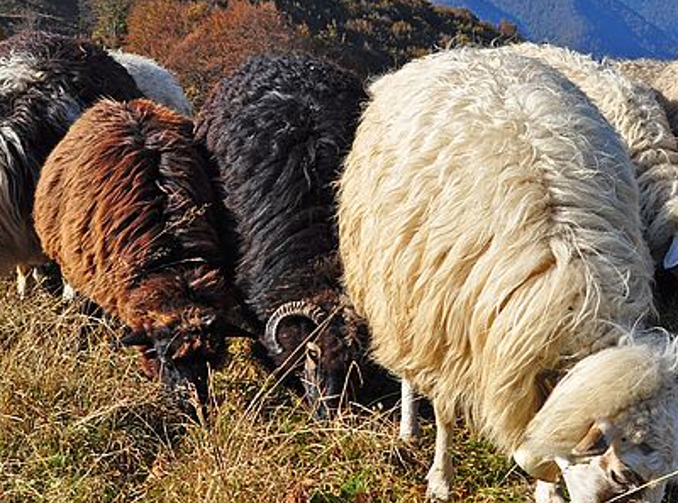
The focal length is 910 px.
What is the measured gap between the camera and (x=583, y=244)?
383cm

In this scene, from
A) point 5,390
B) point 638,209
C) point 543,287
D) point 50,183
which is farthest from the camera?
point 50,183

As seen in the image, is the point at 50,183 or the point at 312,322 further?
the point at 50,183

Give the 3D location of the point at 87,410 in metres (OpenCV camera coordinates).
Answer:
(-1.36, 0.88, 5.22)

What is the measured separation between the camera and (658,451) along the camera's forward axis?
11.7ft

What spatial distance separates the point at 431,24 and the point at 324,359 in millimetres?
49523

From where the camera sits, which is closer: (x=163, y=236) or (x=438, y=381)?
(x=438, y=381)

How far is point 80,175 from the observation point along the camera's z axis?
6.24 m

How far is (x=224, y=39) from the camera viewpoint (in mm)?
37282

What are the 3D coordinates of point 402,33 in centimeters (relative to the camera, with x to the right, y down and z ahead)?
(338, -1137, 4743)

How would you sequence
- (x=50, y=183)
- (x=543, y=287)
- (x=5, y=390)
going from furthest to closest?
(x=50, y=183) > (x=5, y=390) > (x=543, y=287)

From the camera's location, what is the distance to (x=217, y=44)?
36.3 meters

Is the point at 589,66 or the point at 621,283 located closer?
the point at 621,283

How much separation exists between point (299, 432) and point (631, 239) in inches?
78.0

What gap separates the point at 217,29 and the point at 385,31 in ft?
35.8

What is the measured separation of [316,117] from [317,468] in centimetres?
239

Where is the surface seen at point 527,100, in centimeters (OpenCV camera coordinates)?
(95, -76, 449)

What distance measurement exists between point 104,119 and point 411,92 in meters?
2.65

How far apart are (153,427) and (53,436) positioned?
499 millimetres

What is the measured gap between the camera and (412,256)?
4192 millimetres

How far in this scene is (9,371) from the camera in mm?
5464

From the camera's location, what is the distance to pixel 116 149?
20.5 feet

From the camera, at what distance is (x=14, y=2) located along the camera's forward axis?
68.4 meters
